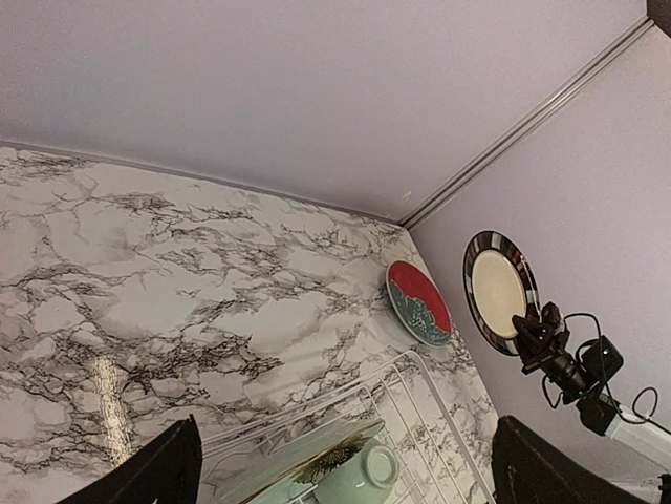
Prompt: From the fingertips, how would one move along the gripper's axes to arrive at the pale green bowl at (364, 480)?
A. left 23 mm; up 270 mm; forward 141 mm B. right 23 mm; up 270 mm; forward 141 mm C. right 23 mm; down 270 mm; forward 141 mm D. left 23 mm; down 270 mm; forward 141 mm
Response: C.

